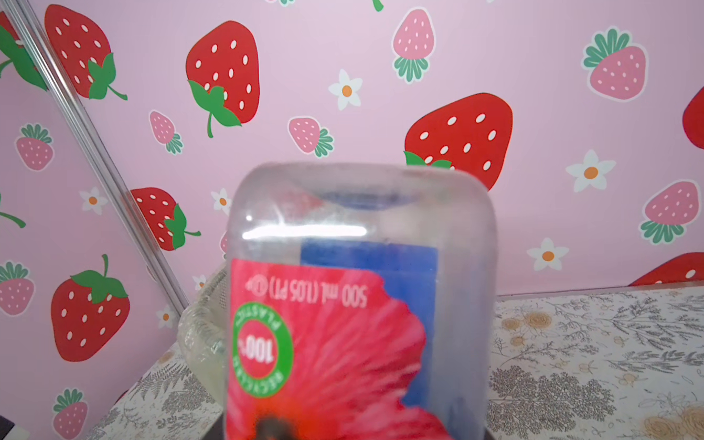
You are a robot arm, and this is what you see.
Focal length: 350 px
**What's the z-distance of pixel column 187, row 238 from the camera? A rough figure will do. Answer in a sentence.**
From the viewpoint of this photo, pixel column 187, row 238 is 0.91 metres away.

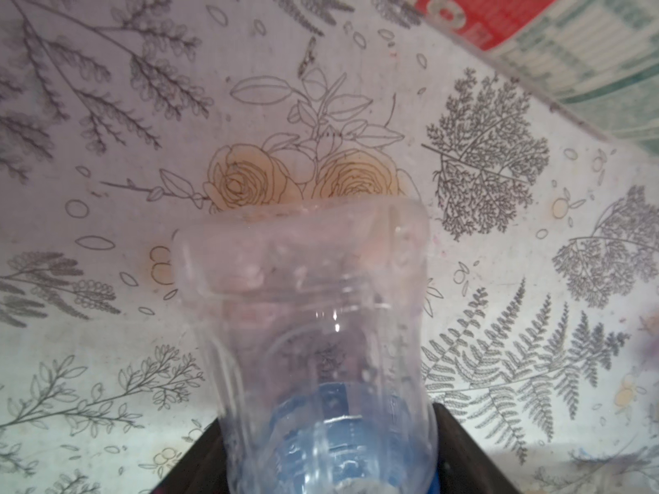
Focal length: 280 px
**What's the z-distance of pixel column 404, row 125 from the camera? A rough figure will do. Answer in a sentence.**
From the viewpoint of this photo, pixel column 404, row 125 is 0.11 metres away.

